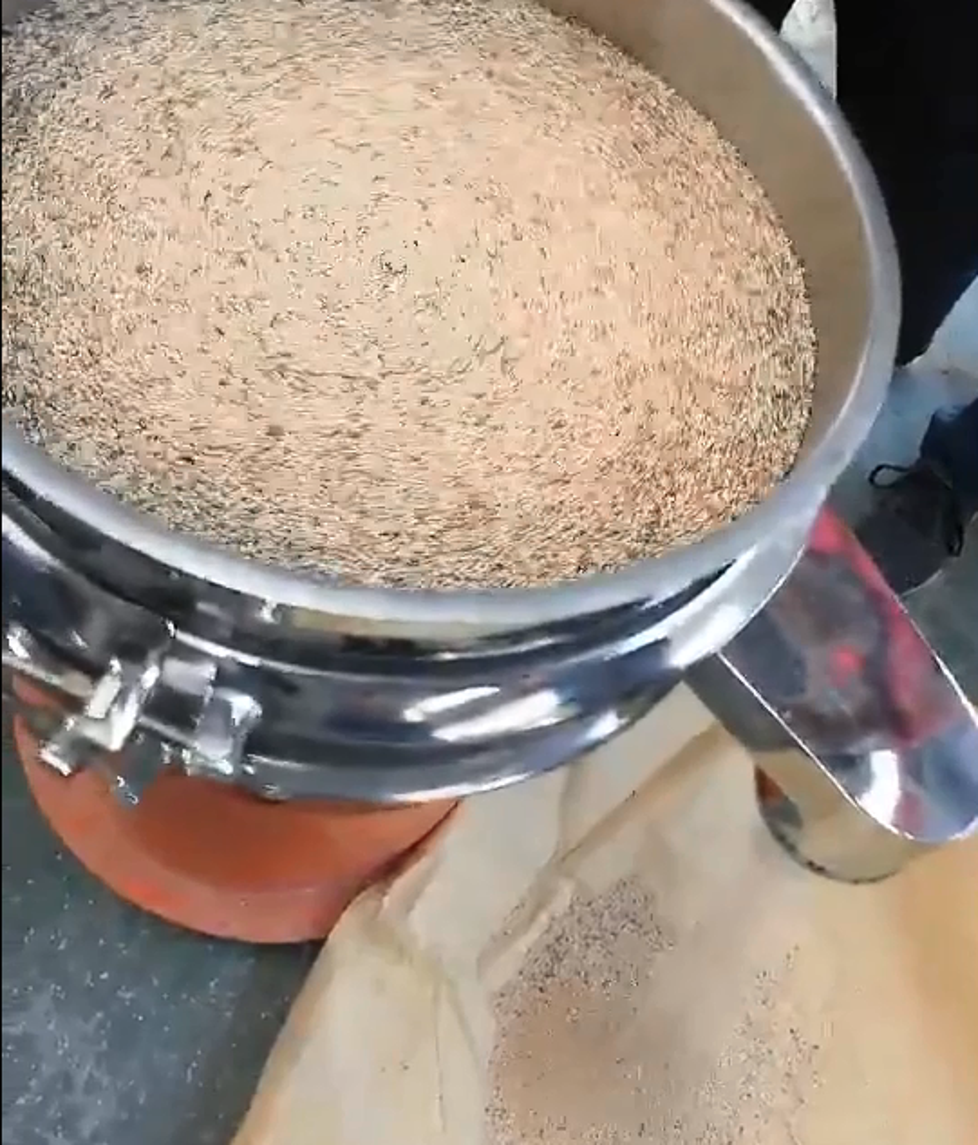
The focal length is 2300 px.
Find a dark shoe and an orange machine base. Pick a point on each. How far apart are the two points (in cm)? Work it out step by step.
Dark shoe: pixel (913, 523), depth ≈ 194.3 cm
Orange machine base: pixel (228, 849), depth ≈ 183.6 cm
Gap across the image ≈ 62.4 cm
Depth gap = 194.3 - 183.6 = 10.7 cm
Straight-line distance = sqrt(gap across the image^2 + depth gap^2) = sqrt(62.4^2 + 10.7^2) = 63.3 cm
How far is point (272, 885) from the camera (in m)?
1.857
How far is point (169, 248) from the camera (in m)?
1.402
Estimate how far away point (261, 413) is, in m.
1.365
